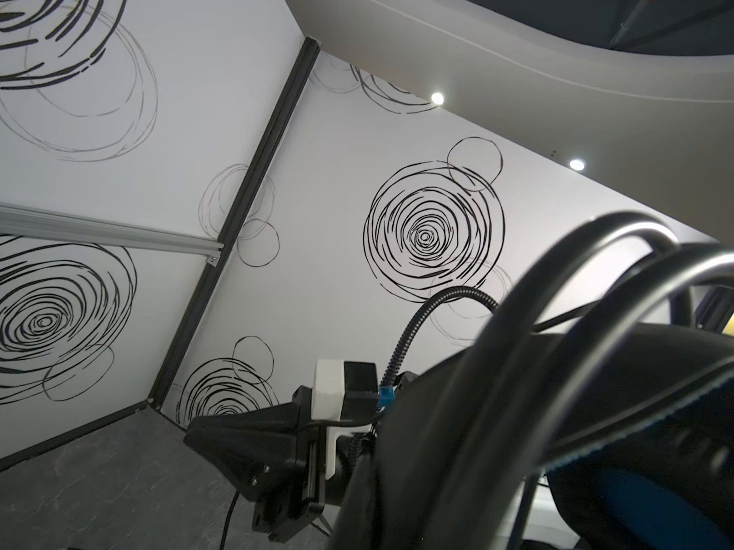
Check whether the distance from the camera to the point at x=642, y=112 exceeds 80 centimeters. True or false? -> True.
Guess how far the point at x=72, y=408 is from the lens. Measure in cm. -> Maybe 68.1 centimeters.
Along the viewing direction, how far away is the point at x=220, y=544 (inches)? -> About 22.0 inches.
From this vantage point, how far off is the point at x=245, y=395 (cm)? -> Estimated at 84.6 centimeters.
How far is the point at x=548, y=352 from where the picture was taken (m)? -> About 0.063 meters.
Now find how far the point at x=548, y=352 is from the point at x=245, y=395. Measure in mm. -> My estimate is 901 millimeters.
